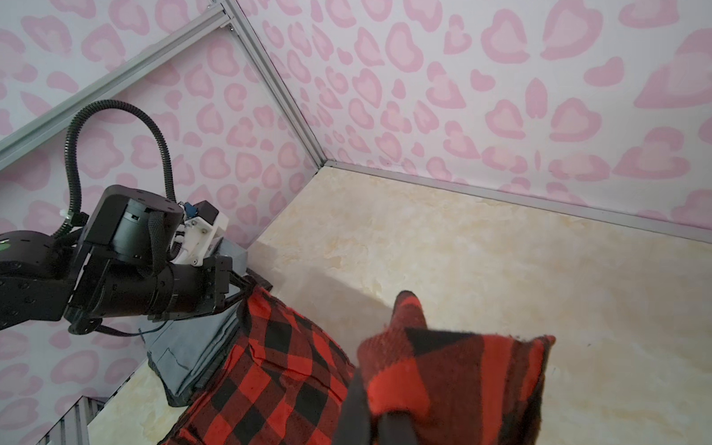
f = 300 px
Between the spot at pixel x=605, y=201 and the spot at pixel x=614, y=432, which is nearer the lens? The spot at pixel x=614, y=432.
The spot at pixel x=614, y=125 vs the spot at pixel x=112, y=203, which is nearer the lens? The spot at pixel x=112, y=203.
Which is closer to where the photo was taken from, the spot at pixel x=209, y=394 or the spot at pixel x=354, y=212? The spot at pixel x=209, y=394.
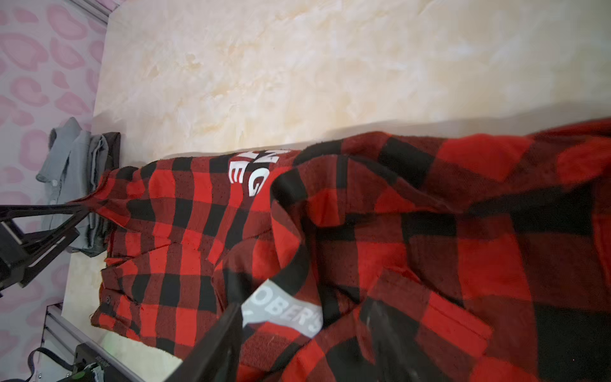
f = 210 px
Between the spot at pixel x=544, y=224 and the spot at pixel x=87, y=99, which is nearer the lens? The spot at pixel x=544, y=224.
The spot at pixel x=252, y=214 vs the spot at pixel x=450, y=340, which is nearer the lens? The spot at pixel x=450, y=340.
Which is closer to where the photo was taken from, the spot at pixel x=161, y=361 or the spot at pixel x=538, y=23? The spot at pixel x=538, y=23.
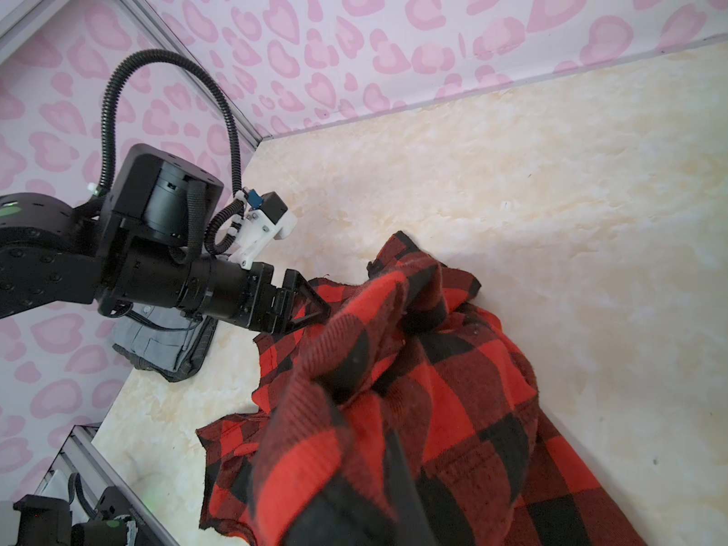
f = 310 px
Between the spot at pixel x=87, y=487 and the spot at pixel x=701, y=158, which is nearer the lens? The spot at pixel x=701, y=158.
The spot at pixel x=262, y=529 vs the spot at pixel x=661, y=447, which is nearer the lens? The spot at pixel x=262, y=529.
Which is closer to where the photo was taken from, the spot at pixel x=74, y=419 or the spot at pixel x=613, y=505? The spot at pixel x=613, y=505.
